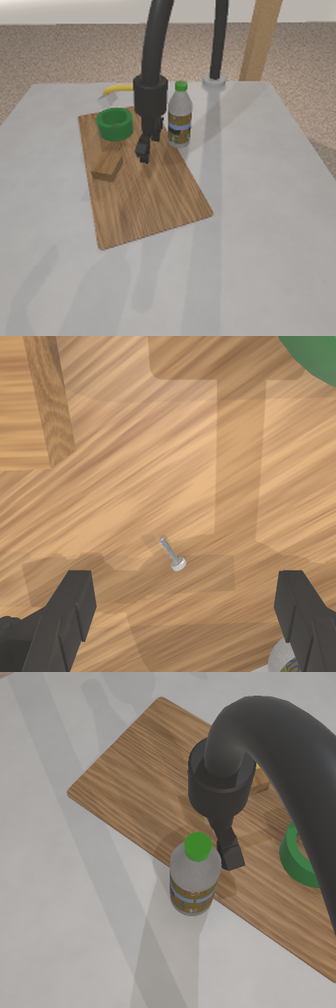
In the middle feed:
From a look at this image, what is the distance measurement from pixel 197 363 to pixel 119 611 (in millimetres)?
127

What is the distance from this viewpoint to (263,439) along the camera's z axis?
0.440ft

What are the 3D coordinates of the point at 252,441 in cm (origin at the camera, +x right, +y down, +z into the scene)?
(3.5, -2.6, 13.5)

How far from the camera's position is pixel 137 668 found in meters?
0.192

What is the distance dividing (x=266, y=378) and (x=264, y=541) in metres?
0.071

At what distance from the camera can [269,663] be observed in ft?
0.584

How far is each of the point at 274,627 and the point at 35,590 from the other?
0.417 feet

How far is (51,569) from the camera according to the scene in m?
0.168

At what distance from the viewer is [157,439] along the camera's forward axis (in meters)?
0.138

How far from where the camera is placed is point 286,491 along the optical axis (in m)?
0.142

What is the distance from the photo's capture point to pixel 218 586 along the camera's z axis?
165 millimetres

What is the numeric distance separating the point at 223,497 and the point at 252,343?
62 mm

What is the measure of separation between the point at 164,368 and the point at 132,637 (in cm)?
13.9

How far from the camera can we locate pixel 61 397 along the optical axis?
0.129 meters

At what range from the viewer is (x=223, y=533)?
153mm

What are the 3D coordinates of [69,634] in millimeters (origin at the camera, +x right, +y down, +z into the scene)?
(-36, 48, 122)

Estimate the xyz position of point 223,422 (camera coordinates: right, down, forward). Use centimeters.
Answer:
(2.3, -3.3, 13.3)

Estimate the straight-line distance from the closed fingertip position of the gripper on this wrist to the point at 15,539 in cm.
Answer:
8.6

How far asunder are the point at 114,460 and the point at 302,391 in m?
0.080
